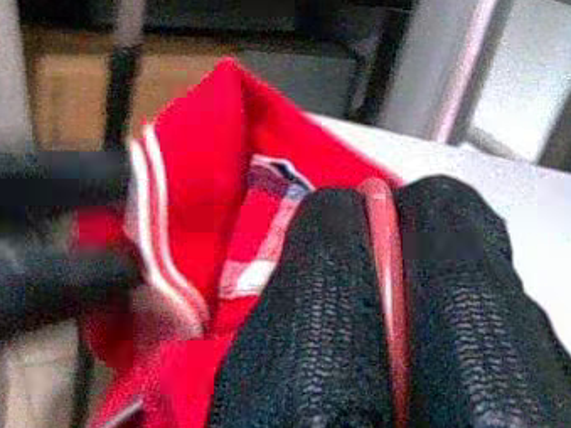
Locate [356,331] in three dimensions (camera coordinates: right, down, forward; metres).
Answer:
(0.007, 0.011, 0.064)

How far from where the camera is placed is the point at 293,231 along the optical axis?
0.08 metres

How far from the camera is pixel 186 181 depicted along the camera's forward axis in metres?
0.20

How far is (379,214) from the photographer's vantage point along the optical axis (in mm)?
83

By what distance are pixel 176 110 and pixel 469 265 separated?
0.15 meters

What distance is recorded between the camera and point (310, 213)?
8.0cm

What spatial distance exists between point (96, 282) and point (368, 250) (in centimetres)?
11.9

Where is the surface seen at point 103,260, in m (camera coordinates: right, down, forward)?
(-0.048, 0.012, 0.183)

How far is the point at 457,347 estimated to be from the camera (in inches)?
2.47

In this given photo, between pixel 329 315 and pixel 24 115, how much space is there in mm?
715

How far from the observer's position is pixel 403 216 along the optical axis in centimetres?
8.6

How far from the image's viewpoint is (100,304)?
178 millimetres

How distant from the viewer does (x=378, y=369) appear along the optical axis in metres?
0.06

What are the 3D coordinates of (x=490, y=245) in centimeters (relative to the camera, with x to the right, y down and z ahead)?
(2.4, 0.3, 7.7)

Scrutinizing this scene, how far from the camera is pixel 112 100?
669 millimetres
